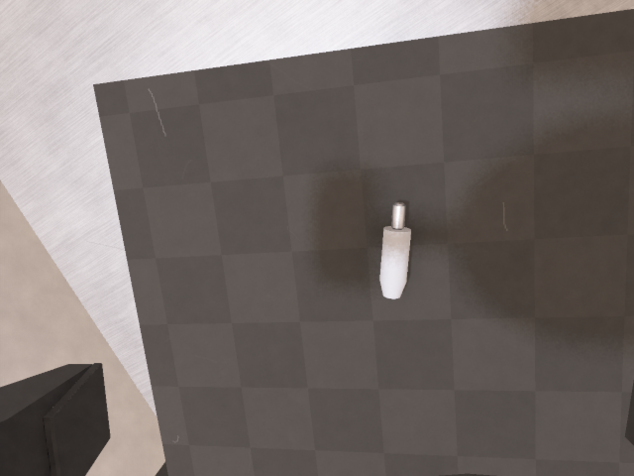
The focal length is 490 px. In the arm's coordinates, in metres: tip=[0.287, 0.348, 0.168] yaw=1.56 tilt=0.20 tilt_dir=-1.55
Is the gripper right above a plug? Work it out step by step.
Plug: pixel (395, 254)
Spot straight below the gripper: (393, 257)
Error right in the image ≈ 0.001 m
Error up in the image ≈ 0.002 m
Image right, in the arm's axes = (cos(yaw), sin(yaw)) = (cos(1.56), sin(1.56)) = (0.011, 1.000)
Image up, in the arm's axes = (-sin(yaw), cos(yaw)) = (-1.000, 0.011)
Move = error right × image right + error up × image up = 0.001 × (0.011, 1.000) + 0.002 × (-1.000, 0.011) = (-0.002, 0.001) m
Goal = tip + move = (0.287, 0.348) + (-0.002, 0.001) = (0.285, 0.349) m
Distance to move = √((-0.002)² + 0.001²) = 0.002 m
Lined up (within 0.02 m)? 0.002 < 0.02, so yes
